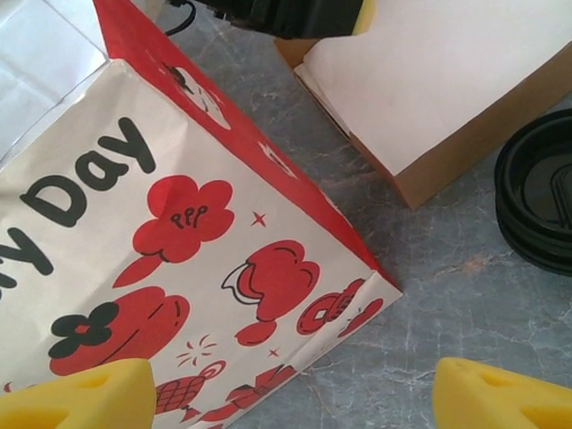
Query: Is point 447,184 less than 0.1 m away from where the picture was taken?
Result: No.
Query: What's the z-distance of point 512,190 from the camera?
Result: Estimated at 0.257 m.
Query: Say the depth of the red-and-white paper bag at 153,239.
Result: Approximately 0.160 m.
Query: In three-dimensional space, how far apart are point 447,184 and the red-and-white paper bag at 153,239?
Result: Close to 0.246 m.
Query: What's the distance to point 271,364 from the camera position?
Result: I'd estimate 0.274 m.
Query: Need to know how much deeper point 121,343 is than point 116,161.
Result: Close to 0.049 m.
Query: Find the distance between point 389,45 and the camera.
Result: Point 389,45 sits about 0.391 m away.
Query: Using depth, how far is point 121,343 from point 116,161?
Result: I get 0.088 m.
